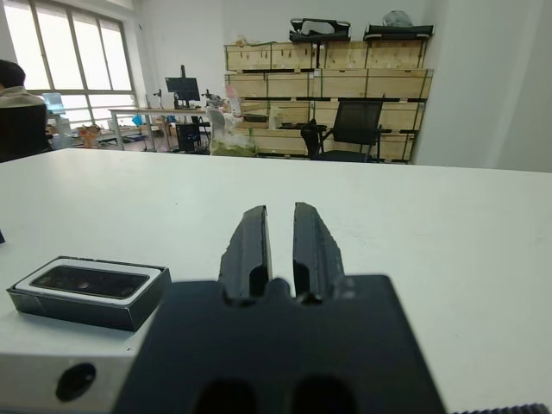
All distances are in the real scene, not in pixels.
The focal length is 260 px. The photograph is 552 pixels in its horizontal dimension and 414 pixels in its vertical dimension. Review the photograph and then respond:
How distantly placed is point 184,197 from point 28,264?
213mm

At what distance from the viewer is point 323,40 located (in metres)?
2.244

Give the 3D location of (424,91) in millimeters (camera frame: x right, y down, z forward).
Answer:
(1189, -1102, 2168)

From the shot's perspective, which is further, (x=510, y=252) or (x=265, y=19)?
(x=265, y=19)

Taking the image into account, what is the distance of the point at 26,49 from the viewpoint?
9.256 feet

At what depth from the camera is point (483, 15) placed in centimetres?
176.9

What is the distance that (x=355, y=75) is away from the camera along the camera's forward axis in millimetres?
2267

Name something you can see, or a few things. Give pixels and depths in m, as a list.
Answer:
- box (87,294): 0.182 m

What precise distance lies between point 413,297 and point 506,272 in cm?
11.2

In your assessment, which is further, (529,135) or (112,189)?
(529,135)

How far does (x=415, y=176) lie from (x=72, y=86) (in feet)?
15.203

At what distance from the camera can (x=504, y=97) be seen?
1.848 m

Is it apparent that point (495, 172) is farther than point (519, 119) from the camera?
No

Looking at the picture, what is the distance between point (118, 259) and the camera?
259mm

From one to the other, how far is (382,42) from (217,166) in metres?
2.356

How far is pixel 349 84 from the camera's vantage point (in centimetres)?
230.0

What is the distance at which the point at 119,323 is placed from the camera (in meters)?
0.177

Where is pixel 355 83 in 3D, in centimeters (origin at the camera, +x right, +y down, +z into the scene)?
(63.4, -123.6, 228.7)
